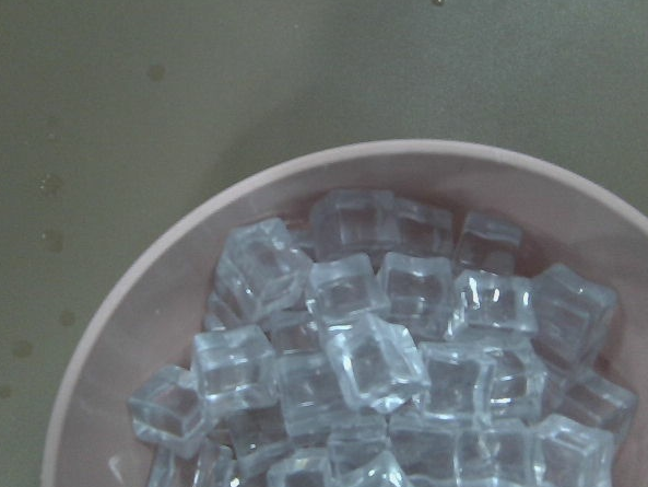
Of point column 640, row 206 and point column 205, row 391, which one is farther from the camera?

point column 640, row 206

I wonder if point column 142, row 99 is further away from the camera than point column 636, row 482.

Yes.

Give the depth of point column 240, row 441 relative to the camera. Measure in cm.

17.3

What's the camera's distance to point column 496, row 482 (cm)?

17.1

depth of point column 244, row 378
Measure in cm.

16.8

How far is point column 142, row 99 to point column 240, row 441 (cm)?

15.2

